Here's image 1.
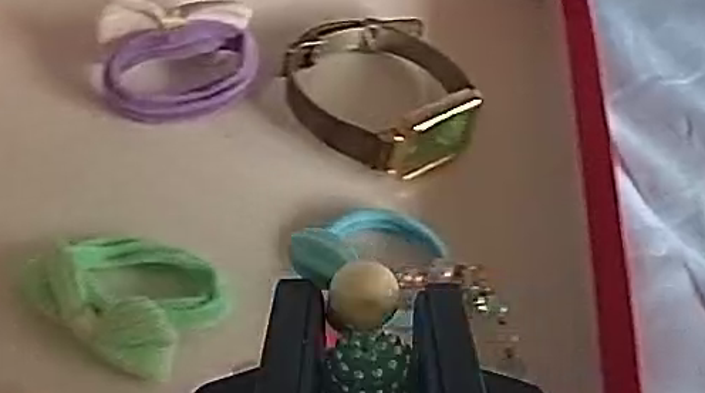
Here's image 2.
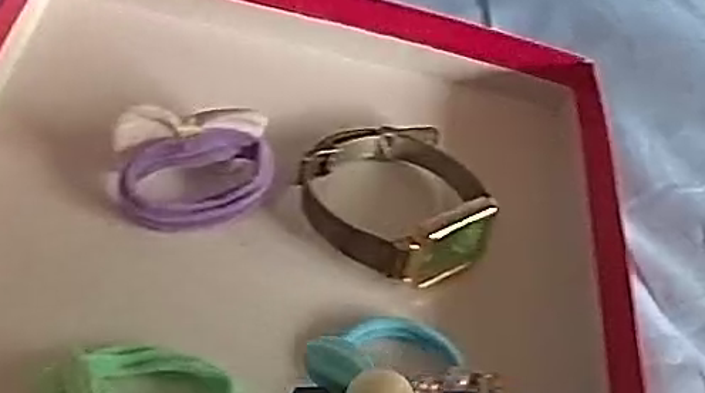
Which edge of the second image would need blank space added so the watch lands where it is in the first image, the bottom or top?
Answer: bottom
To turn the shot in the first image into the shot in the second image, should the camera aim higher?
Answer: yes
